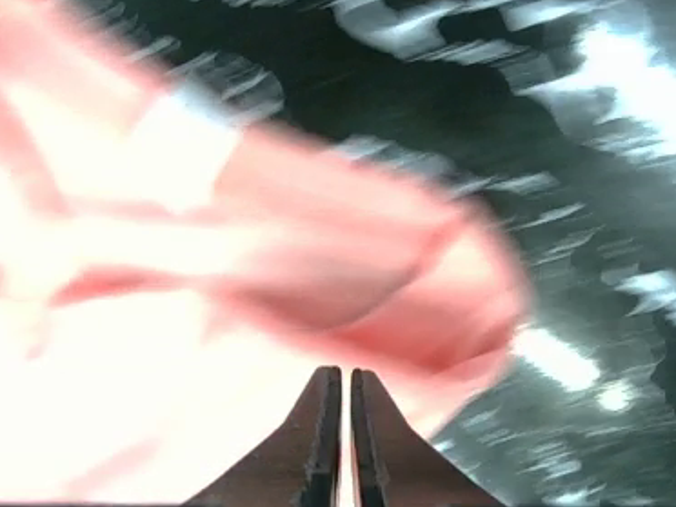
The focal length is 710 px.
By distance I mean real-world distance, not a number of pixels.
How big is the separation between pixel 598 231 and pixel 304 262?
0.088 metres

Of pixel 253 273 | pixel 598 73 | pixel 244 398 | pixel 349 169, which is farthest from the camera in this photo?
pixel 244 398

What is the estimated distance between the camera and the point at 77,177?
22.9cm

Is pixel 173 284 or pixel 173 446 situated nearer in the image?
pixel 173 284

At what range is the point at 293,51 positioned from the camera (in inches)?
7.77

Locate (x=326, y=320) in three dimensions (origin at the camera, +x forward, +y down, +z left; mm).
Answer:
(231, 22, 4)

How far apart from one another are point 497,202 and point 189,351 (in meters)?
0.119

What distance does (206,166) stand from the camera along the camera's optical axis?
21.8cm

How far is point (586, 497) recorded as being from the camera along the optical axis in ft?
0.787

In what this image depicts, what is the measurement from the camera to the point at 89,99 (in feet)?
0.712

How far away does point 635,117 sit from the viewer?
0.184 m

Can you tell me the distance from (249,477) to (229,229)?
143mm

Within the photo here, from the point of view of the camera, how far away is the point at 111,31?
0.678 ft

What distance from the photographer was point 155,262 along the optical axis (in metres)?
0.237

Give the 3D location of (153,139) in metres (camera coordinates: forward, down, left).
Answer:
(0.218, -0.034, 0.056)

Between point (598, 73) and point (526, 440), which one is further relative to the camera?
point (526, 440)

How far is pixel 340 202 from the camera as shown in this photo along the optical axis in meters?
0.213

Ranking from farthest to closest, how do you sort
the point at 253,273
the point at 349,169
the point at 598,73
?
the point at 253,273 → the point at 349,169 → the point at 598,73

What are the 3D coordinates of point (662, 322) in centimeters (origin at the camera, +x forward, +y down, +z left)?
(20.6, 2.0, -9.6)

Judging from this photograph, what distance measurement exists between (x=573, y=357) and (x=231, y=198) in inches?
4.58

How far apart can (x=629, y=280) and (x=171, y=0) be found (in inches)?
5.94

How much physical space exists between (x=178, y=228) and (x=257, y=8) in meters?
0.073

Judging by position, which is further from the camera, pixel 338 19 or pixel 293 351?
pixel 293 351
